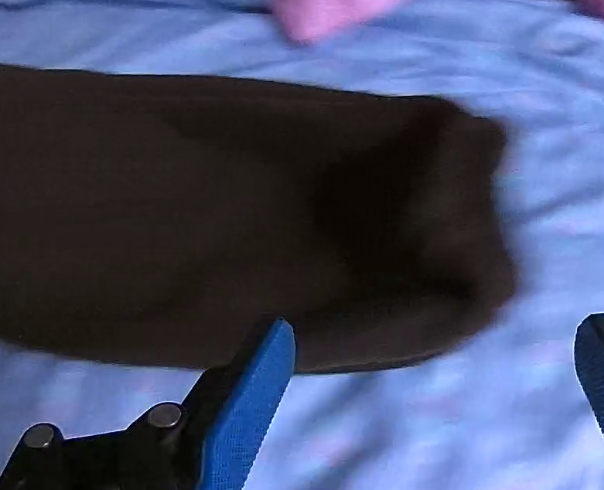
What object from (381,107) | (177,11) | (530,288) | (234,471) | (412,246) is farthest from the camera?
(177,11)

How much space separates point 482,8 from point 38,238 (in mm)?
398

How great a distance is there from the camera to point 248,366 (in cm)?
9.6

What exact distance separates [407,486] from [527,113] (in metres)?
0.278

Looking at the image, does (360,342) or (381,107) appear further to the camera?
(381,107)

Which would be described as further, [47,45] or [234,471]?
[47,45]

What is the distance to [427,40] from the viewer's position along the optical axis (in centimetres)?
36.3

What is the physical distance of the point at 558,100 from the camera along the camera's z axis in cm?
32.9

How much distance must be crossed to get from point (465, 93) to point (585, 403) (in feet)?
0.788

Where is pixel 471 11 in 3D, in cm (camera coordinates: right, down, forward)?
(14.2, -20.7, 36.5)

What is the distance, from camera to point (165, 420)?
0.266ft

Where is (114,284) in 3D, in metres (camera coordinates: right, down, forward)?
(-0.107, 0.024, 0.255)

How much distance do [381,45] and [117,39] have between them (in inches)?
9.28

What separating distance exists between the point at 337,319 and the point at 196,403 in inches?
5.43

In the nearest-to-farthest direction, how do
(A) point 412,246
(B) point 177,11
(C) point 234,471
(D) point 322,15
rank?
(C) point 234,471 → (A) point 412,246 → (D) point 322,15 → (B) point 177,11

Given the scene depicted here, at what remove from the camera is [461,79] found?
1.125ft

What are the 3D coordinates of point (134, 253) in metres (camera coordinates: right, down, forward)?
(-0.098, 0.007, 0.265)

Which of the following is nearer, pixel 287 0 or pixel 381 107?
pixel 381 107

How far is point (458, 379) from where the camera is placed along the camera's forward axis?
0.243 m

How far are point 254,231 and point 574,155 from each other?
23.1 cm

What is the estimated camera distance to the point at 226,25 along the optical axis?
14.68 inches

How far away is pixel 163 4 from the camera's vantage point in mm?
403

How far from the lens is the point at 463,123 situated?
0.204 m
